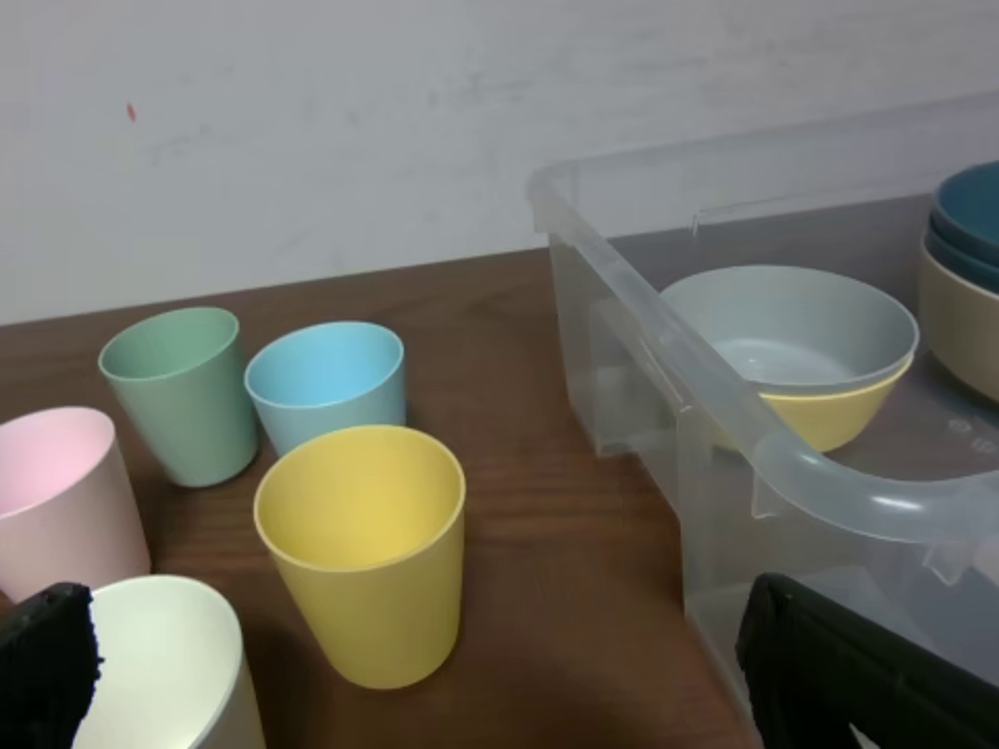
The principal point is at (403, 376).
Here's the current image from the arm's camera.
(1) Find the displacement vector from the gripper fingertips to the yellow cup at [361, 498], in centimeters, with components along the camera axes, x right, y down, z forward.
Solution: (-1.7, 1.8, 18.9)
